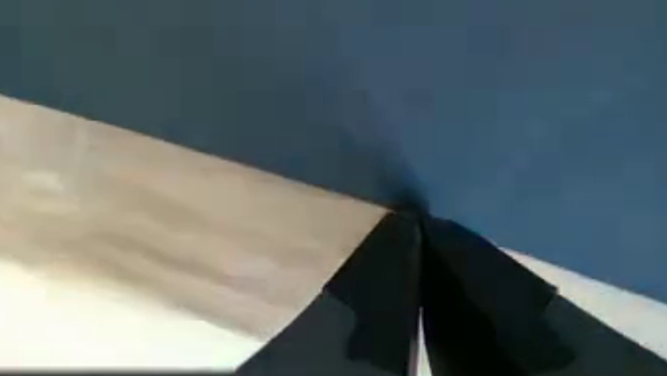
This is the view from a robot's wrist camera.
In this image, the depth of the spot at [62, 230] is roughly 0.107 m.
In this image, the depth of the spot at [103, 254] is roughly 0.108 m.
In this image, the depth of the spot at [10, 218] is roughly 0.107 m.
In this image, the depth of the spot at [305, 194] is roughly 0.105 m.
In this image, the depth of the spot at [274, 242] is roughly 0.107 m.
In this image, the depth of the spot at [644, 30] is roughly 0.093 m.
From the viewpoint of this photo, the spot at [404, 70] is 0.097 m away.
